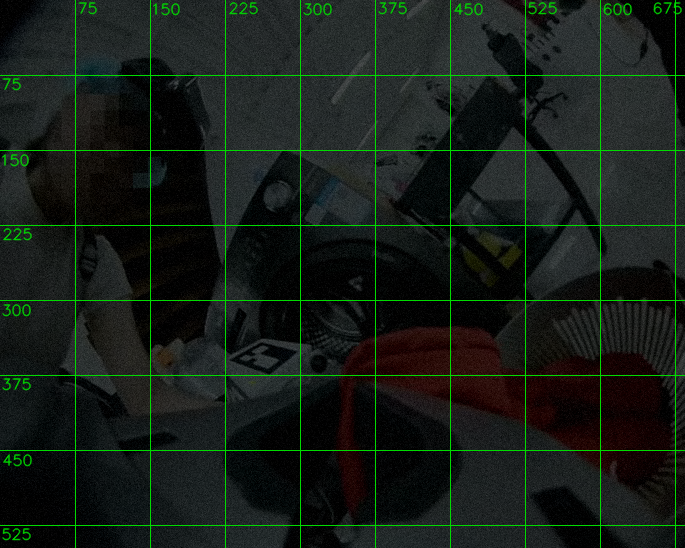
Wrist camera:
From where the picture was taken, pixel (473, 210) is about 110 centimeters away.
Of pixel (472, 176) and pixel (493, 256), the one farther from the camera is pixel (493, 256).
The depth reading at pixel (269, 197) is 38 centimeters.
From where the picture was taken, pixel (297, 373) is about 15 centimeters away.
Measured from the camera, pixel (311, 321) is 89 centimeters away.
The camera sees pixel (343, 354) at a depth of 82 centimeters.
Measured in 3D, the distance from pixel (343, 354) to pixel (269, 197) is 71 centimeters.
